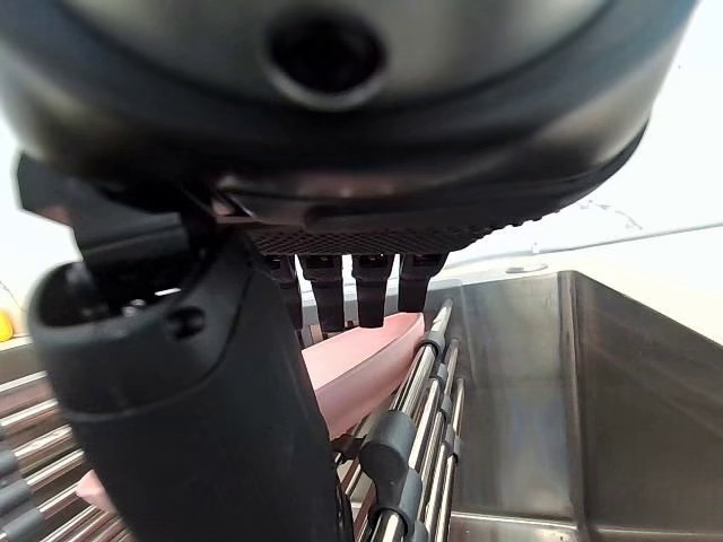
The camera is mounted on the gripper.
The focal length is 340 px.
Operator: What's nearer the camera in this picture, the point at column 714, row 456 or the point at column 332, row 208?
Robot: point at column 332, row 208
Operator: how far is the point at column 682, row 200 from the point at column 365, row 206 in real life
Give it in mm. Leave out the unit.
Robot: 408
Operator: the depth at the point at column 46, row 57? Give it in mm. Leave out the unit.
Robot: 40
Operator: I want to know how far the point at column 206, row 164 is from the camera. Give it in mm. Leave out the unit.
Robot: 52
